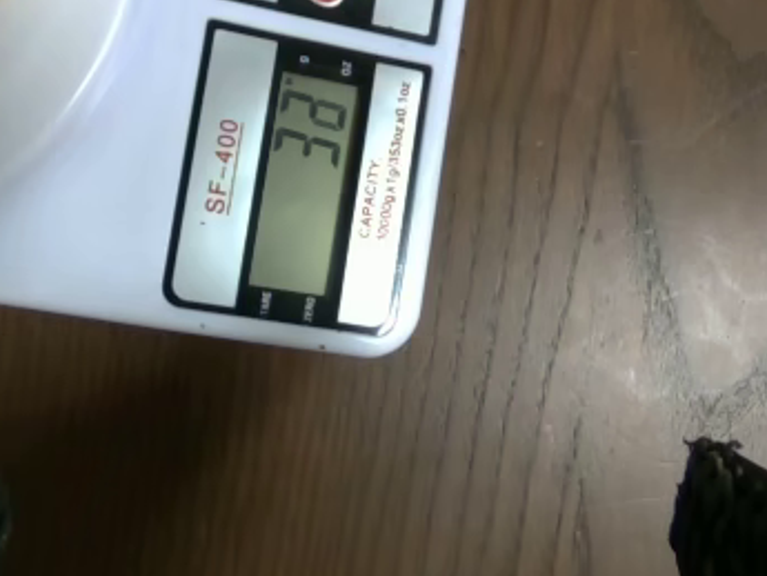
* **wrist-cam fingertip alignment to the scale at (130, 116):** Left 0.049 m, up 0.024 m
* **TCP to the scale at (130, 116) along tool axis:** 0.092 m
